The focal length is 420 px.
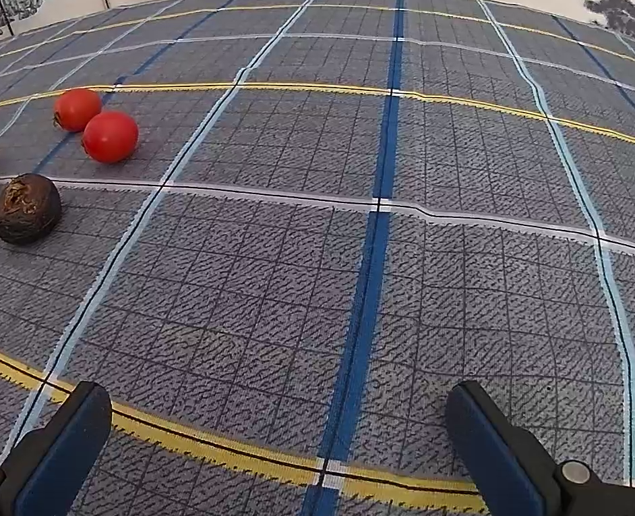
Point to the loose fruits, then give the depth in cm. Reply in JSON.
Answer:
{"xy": [110, 135], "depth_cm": 19.6}

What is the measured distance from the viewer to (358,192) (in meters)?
0.182

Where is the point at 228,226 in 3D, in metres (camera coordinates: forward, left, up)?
(0.171, 0.037, 0.013)

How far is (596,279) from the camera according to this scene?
0.146 m

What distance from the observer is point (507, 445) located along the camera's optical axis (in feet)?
0.249

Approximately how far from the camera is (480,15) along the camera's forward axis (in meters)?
0.383

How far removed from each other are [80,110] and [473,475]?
0.937ft

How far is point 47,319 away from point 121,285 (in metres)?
0.036

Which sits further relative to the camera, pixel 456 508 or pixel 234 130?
pixel 234 130

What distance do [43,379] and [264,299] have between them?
3.54 inches

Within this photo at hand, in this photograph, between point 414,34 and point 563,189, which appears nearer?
point 563,189

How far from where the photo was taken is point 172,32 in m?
0.375

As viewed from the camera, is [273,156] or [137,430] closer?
[137,430]

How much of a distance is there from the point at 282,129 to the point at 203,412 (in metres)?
0.157

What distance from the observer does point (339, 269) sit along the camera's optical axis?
0.154 meters

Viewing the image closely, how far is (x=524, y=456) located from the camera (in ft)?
0.233

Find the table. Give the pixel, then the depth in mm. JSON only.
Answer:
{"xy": [416, 226], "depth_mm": 165}

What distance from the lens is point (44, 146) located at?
0.236 m

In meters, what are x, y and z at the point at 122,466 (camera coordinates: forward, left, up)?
(0.105, 0.059, -0.064)
